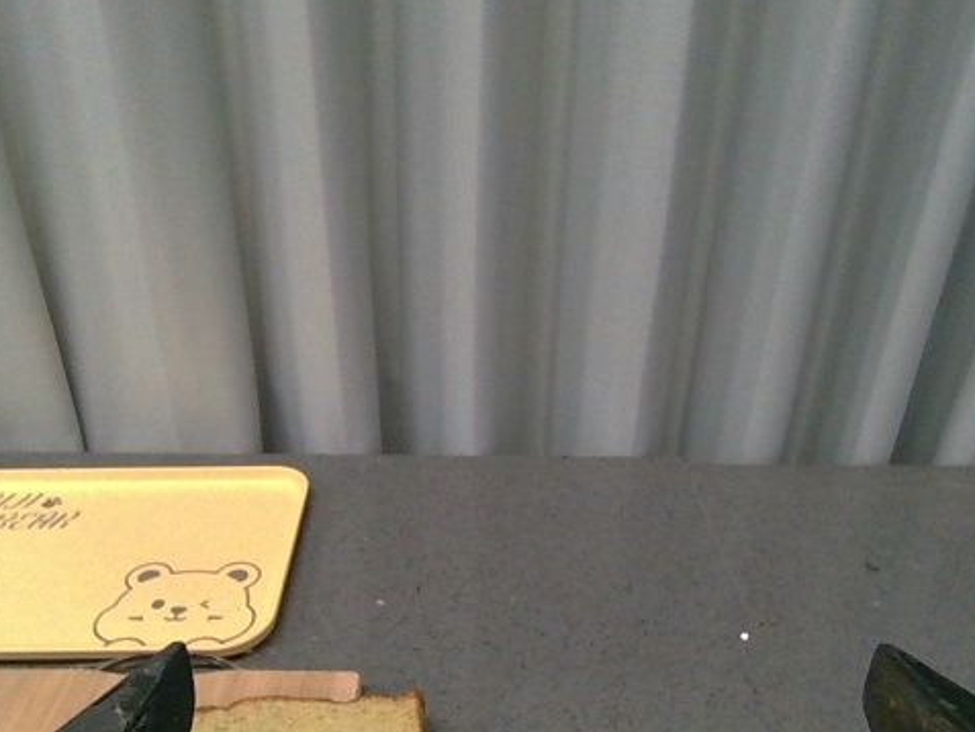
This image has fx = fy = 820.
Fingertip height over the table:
28 cm
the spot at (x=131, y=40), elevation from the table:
34 cm
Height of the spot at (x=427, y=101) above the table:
29 cm
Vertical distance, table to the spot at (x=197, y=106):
29 cm
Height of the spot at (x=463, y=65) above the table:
32 cm
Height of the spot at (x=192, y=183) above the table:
24 cm
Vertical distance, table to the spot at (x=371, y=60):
32 cm
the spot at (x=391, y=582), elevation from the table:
0 cm
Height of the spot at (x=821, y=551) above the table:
0 cm
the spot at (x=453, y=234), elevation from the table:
20 cm
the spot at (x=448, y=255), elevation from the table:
18 cm
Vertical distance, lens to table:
35 cm
